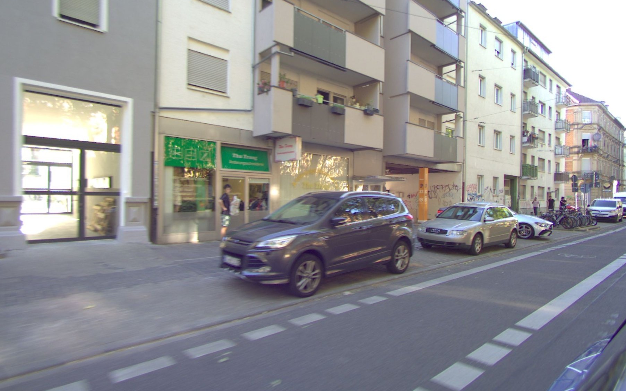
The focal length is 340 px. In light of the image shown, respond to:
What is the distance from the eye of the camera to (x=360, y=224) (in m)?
6.37

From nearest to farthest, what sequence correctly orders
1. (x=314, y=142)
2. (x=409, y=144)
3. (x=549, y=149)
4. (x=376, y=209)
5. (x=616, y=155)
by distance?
1. (x=376, y=209)
2. (x=314, y=142)
3. (x=409, y=144)
4. (x=549, y=149)
5. (x=616, y=155)

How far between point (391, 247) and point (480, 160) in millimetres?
20449

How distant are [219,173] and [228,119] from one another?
179 cm

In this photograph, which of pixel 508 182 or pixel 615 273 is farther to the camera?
pixel 508 182

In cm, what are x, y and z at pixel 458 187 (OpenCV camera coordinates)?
(967, -49, 2331)

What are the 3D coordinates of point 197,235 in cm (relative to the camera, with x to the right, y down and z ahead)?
(-366, 122, 1077)

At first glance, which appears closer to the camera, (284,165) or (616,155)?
(284,165)

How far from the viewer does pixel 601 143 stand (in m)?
53.3

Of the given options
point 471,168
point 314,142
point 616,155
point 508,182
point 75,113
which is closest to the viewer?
point 75,113

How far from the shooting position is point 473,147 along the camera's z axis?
23.7 meters

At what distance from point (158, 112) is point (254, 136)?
3364 mm

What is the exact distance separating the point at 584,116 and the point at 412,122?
50162 millimetres

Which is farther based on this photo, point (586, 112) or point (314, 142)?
point (586, 112)

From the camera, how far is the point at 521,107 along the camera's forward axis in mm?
29682

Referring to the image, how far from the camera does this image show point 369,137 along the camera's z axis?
14.2 metres

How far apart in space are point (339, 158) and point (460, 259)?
24.7ft

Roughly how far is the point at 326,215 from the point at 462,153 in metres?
19.7

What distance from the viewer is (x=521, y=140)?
29.8m

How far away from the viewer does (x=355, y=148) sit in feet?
51.4

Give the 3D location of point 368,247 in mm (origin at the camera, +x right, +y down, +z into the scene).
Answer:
(1048, 939, 6532)

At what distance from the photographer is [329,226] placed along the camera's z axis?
5903 mm

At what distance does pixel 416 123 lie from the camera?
1648cm
